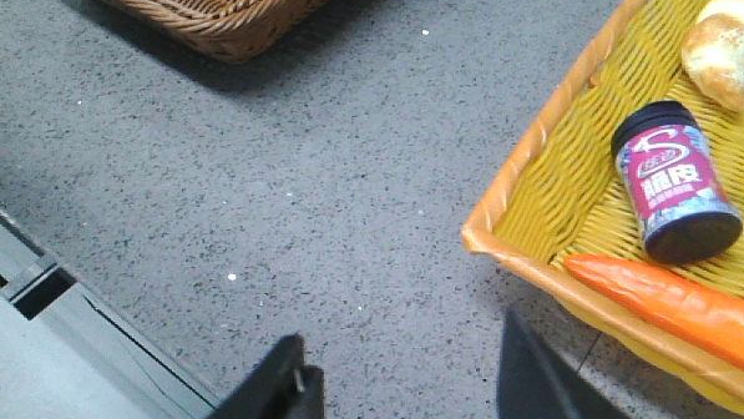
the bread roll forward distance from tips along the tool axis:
11.8 inches
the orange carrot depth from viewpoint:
11.3 inches
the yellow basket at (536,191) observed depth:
12.2 inches
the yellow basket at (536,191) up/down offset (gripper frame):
down 1.2 inches
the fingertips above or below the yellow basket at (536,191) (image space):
below
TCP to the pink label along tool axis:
7.8 inches
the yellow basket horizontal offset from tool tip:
right 2.6 inches
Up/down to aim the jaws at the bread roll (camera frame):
up
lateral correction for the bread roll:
right
